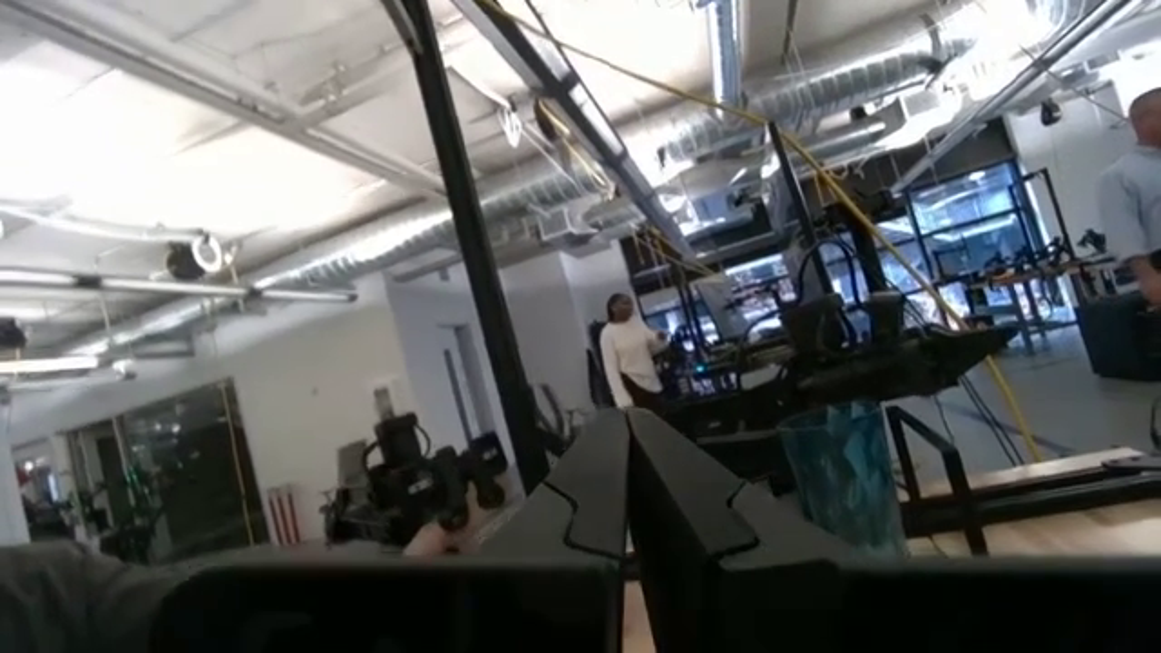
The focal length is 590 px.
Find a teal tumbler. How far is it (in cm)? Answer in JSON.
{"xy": [831, 436], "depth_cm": 48.7}
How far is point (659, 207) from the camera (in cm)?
480.7
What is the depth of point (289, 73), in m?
2.956
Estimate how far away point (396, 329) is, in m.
5.139
